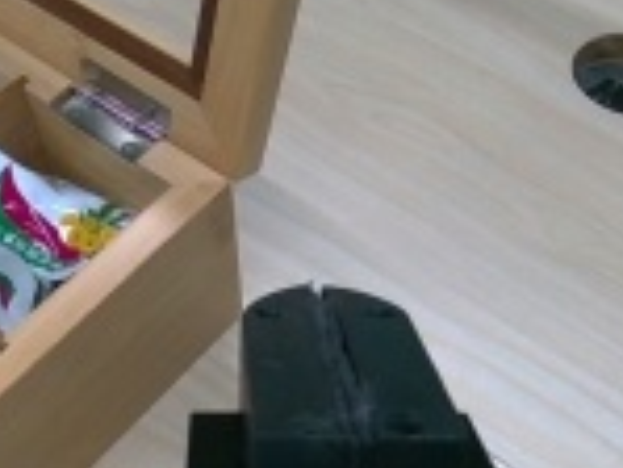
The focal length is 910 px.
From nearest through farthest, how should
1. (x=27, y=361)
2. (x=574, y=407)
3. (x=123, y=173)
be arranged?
(x=27, y=361), (x=123, y=173), (x=574, y=407)

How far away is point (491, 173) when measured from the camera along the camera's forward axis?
36.7 centimetres

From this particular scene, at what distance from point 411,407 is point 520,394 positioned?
9.20 inches

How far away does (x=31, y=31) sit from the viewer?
11.58 inches

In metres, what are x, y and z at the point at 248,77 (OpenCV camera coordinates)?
(-0.018, -0.042, 0.250)

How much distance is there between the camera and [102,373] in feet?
0.86

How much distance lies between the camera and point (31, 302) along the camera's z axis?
24.2 cm

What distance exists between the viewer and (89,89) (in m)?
0.29

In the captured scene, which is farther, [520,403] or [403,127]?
[403,127]

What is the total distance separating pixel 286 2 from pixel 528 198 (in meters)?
0.15

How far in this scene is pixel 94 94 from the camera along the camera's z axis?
28.6 cm

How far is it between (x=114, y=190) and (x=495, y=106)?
0.573ft

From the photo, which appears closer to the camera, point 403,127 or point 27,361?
point 27,361

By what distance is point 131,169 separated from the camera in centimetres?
27.3

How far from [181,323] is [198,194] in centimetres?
4.8

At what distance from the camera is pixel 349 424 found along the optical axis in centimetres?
8.3

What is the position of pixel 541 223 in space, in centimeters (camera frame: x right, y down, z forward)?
(8.6, -0.3, 35.3)

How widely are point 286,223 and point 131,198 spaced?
0.266 ft

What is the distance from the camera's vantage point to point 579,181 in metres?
0.36

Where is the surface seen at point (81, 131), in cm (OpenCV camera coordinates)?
(-7.2, -3.2, 28.1)

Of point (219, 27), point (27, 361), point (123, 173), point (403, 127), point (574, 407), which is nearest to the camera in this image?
point (27, 361)

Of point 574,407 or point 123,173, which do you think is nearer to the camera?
point 123,173

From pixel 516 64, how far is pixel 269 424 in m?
0.35
